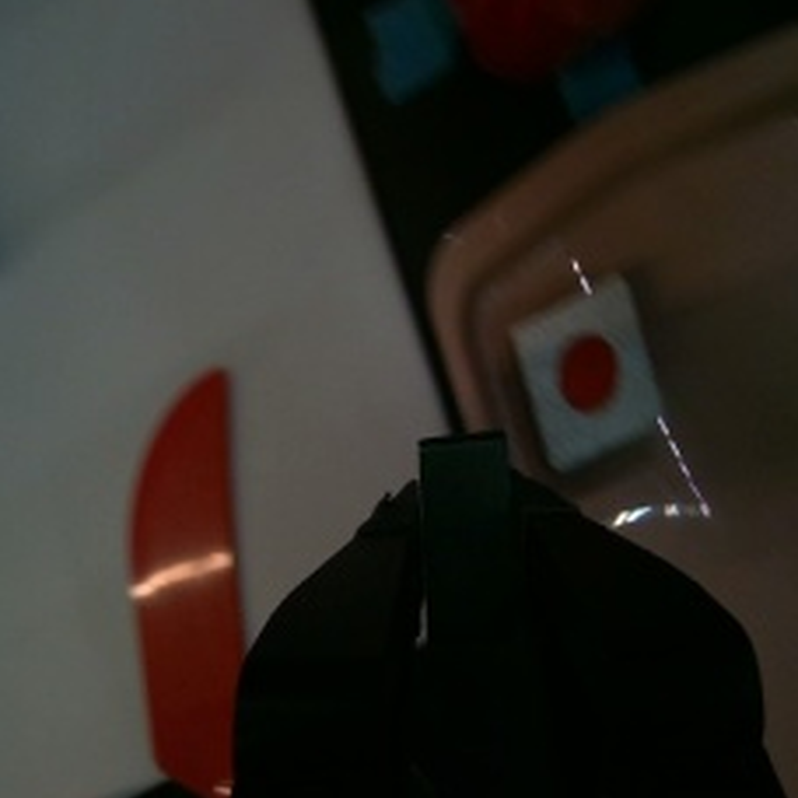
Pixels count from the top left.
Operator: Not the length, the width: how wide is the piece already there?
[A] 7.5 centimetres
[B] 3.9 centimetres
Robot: [B] 3.9 centimetres
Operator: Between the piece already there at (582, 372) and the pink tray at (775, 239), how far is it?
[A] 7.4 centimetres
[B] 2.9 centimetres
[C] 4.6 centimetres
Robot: [A] 7.4 centimetres
